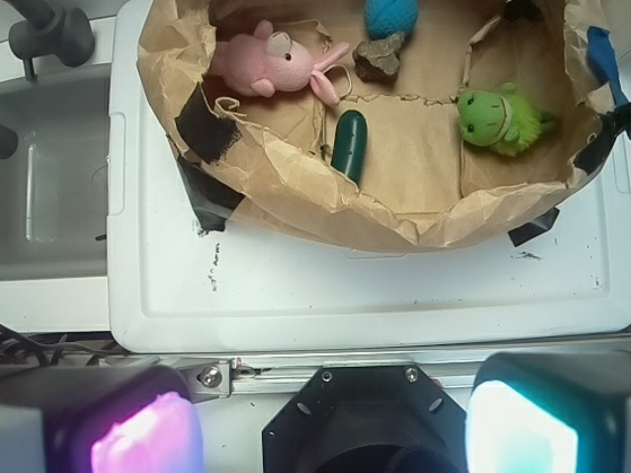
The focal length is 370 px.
In this image, is the green animal narrower than 30 mm? (yes/no)
No.
Tell me the distance between the blue ball @ <392, 6> and the pink bunny @ <260, 64>. Answer in a sentence.
The distance from the blue ball @ <392, 6> to the pink bunny @ <260, 64> is 102 mm.
Distance of the green animal from the lens? Answer in a sentence.
The distance from the camera to the green animal is 244 mm.
